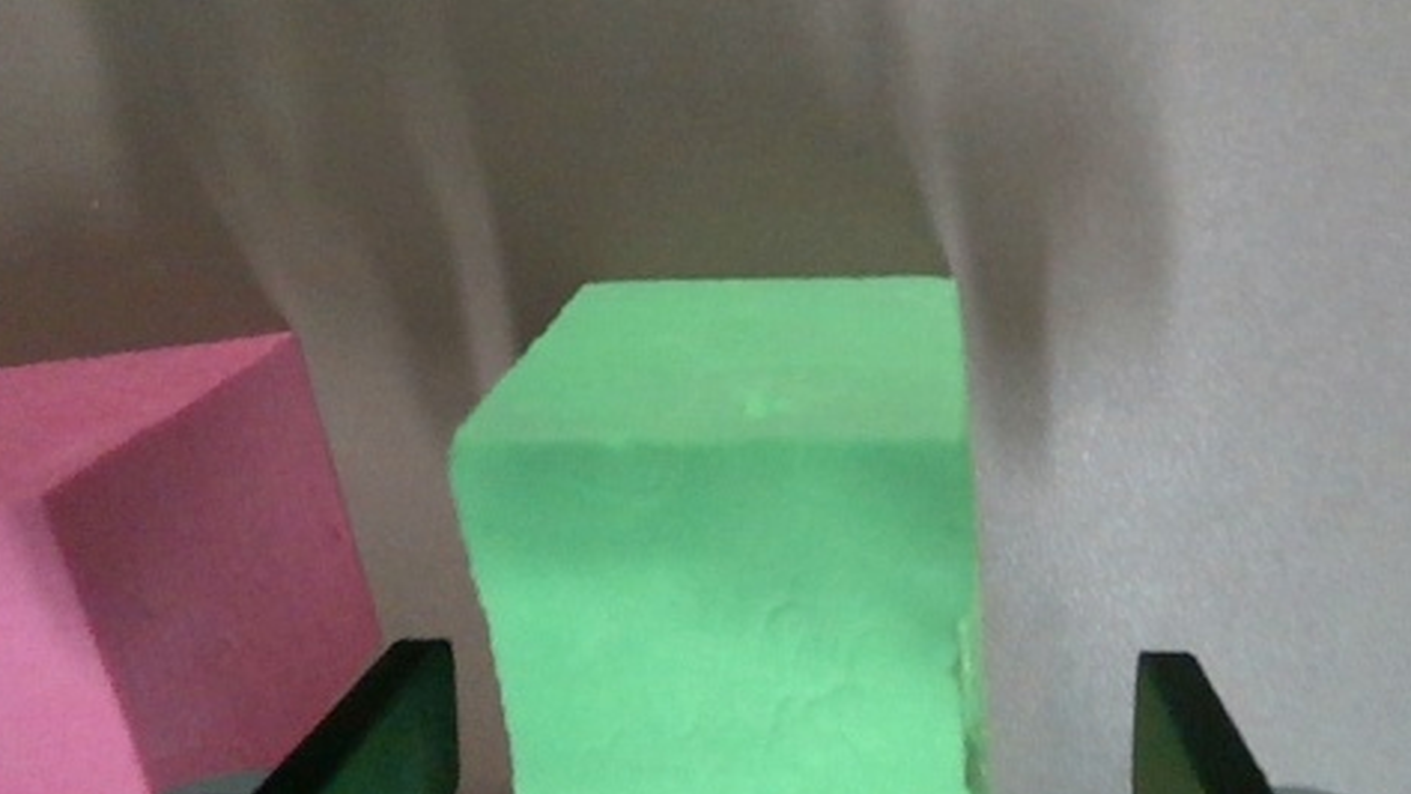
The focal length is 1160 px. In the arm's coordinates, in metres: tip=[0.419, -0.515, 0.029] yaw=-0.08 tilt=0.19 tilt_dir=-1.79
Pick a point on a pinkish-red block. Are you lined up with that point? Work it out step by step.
Pinkish-red block: pixel (88, 592)
Where the gripper would land: (799, 709)
Offset right in the picture ≈ -0.084 m
Offset up in the picture ≈ 0.031 m
Picture right, in the arm's axes = (cos(yaw), sin(yaw)) = (cos(-0.08), sin(-0.08)) = (0.997, -0.080)
Picture up, in the arm's axes = (-sin(yaw), cos(yaw)) = (0.080, 0.997)
Move = offset right * picture right + offset up * picture up = -0.084 * (0.997, -0.080) + 0.031 * (0.080, 0.997) = (-0.081, 0.038) m
New position = tip + move = (0.419, -0.515) + (-0.081, 0.038) = (0.338, -0.477) m
Length of the move = sqrt((-0.081)^2 + 0.038^2) = 0.089 m
Lined up (within 0.02 m)? 0.089 >= 0.02, so no
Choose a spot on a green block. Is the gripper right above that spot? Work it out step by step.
Green block: pixel (729, 574)
Where the gripper would land: (799, 709)
Offset right in the picture ≈ -0.005 m
Offset up in the picture ≈ 0.038 m
Picture right, in the arm's axes = (cos(yaw), sin(yaw)) = (cos(-0.08), sin(-0.08)) = (0.997, -0.080)
Picture up, in the arm's axes = (-sin(yaw), cos(yaw)) = (0.080, 0.997)
Move = offset right * picture right + offset up * picture up = -0.005 * (0.997, -0.080) + 0.038 * (0.080, 0.997) = (-0.002, 0.038) m
New position = tip + move = (0.419, -0.515) + (-0.002, 0.038) = (0.417, -0.477) m
Length of the move = sqrt((-0.002)^2 + 0.038^2) = 0.038 m
Lined up (within 0.02 m)? 0.038 >= 0.02, so no
